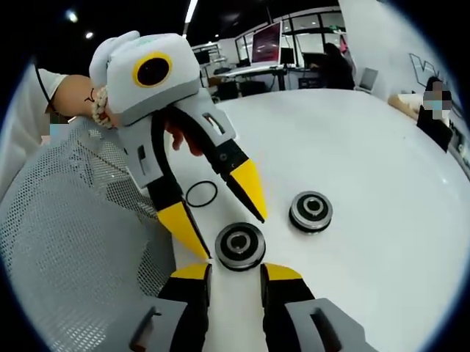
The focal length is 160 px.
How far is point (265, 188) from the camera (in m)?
0.183
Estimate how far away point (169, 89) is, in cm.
9.1
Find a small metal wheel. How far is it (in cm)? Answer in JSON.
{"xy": [240, 246], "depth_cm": 11.9}
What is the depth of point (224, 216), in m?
0.165
